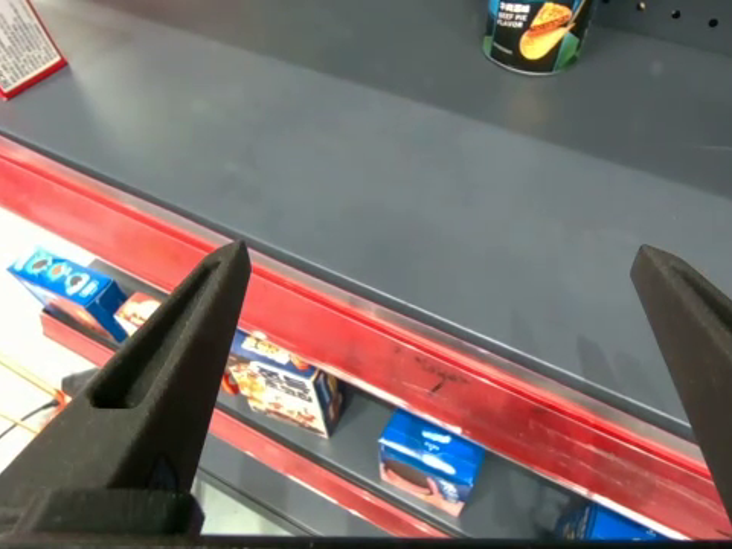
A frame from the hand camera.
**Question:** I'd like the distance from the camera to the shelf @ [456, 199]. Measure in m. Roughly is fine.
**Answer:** Depth: 0.28 m.

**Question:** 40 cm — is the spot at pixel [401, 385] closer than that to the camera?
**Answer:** Yes

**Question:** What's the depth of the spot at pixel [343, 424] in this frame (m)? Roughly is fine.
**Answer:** About 0.60 m.

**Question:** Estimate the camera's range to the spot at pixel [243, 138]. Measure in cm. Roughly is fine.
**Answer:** Roughly 31 cm from the viewpoint.

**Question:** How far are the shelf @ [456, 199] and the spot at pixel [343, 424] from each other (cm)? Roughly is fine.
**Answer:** It comes to 40 cm.

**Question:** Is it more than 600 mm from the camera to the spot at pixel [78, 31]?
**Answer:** No

